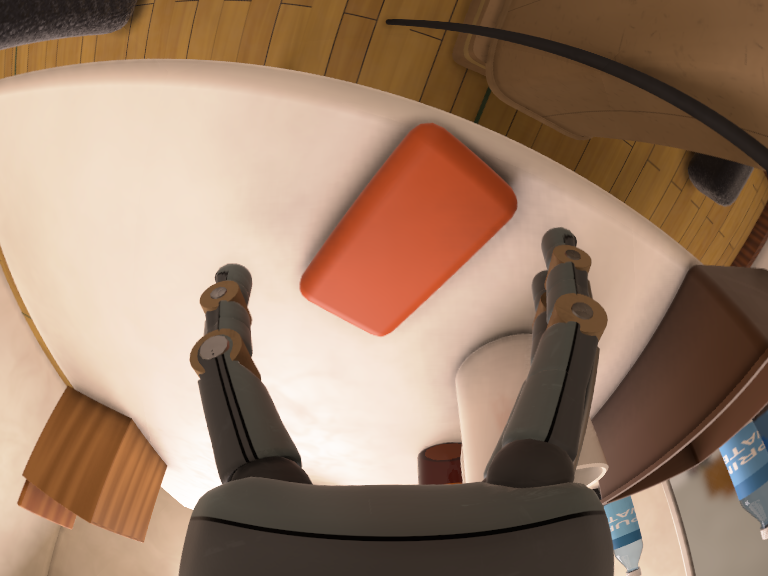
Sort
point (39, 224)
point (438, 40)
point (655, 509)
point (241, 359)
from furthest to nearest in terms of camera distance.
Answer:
point (655, 509) → point (438, 40) → point (39, 224) → point (241, 359)

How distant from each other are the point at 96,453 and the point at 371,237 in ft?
1.441

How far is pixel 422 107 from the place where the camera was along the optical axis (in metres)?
0.116

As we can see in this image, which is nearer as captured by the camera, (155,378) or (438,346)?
(438,346)

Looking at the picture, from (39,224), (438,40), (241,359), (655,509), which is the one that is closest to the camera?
(241,359)

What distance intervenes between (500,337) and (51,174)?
30.8cm

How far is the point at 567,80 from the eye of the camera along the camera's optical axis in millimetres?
300

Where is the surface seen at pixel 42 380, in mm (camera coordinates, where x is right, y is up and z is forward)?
(-3049, -826, 1574)

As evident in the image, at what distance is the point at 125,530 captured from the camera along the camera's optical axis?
0.251 meters

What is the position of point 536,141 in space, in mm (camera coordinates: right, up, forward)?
(432, 415, 767)

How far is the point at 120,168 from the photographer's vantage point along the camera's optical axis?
0.119m

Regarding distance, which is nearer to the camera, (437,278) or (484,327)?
(437,278)

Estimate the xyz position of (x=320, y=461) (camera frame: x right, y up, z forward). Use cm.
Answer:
(-7.0, -19.2, 31.3)

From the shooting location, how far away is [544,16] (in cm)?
28.7

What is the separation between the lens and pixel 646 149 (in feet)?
2.381

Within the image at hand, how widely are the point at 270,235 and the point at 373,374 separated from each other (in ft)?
0.375

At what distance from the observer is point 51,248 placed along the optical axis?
147mm

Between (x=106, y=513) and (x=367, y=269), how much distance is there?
452 millimetres

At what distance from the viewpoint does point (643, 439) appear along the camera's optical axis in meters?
0.173

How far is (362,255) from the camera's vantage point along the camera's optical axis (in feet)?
0.428

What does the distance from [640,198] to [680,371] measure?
104.3cm

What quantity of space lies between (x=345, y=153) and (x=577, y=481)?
8.64 inches

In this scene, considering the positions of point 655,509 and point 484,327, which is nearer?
point 484,327
